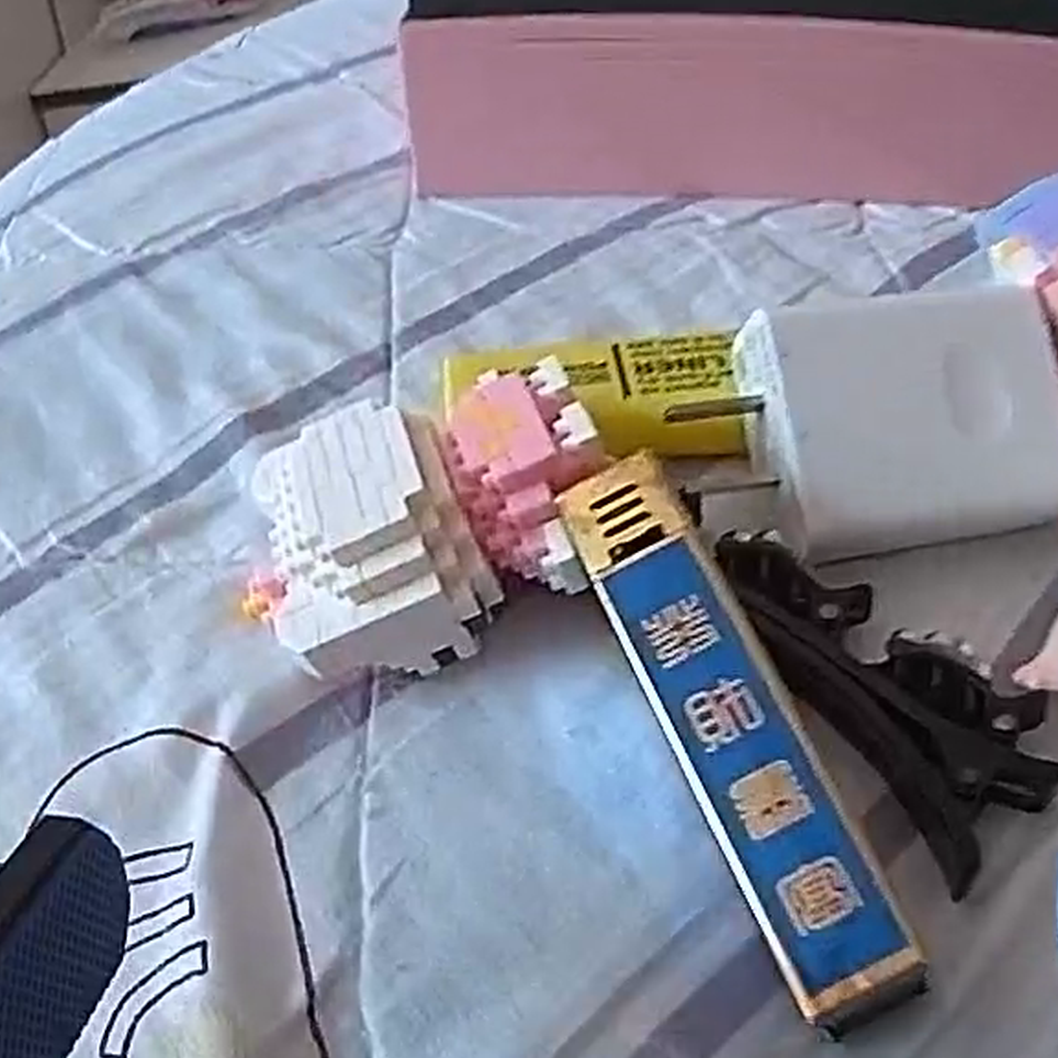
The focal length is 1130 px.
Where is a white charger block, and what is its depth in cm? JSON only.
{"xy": [911, 423], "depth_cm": 17.0}
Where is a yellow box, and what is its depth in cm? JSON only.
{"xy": [627, 381], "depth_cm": 19.5}
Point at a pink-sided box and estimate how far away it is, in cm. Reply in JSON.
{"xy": [851, 74], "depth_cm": 24.4}
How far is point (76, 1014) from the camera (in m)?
0.091
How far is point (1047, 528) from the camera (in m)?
0.182
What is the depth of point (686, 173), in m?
0.264
